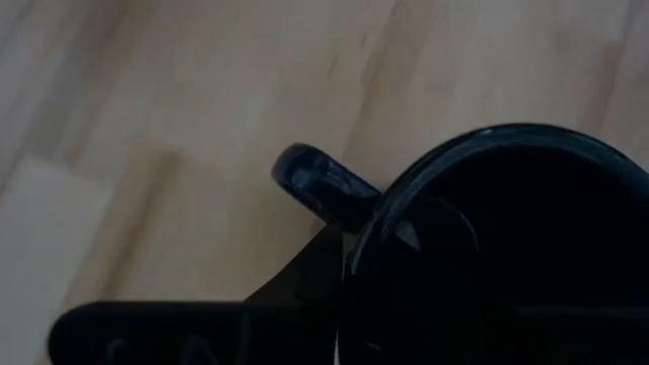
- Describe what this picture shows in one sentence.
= A dim, close-up view from above shows a dark blue mug with its handle pointing to the upper left, with black gripper parts along the bottom of the frame.
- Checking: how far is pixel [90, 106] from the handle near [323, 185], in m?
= 0.126
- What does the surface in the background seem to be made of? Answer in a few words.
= Light-coloured wood
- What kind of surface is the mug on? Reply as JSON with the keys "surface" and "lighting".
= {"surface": "wooden surface", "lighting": "dim"}
